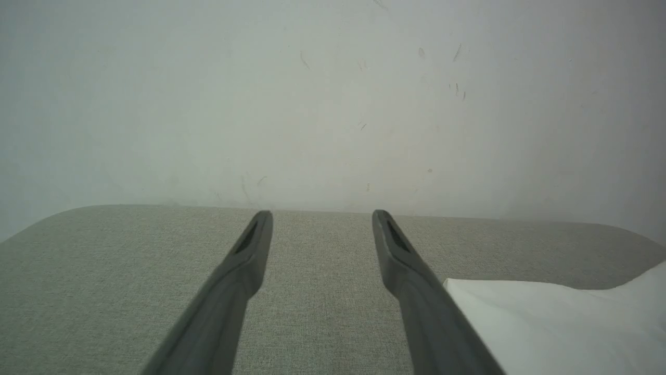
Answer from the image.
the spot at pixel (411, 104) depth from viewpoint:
481 millimeters
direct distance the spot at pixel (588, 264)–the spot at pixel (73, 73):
866 millimeters
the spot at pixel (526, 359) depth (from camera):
200 millimeters
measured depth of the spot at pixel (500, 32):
425 millimeters
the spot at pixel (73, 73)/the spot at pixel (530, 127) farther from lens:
The spot at pixel (530, 127)
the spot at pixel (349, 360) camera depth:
196 millimeters
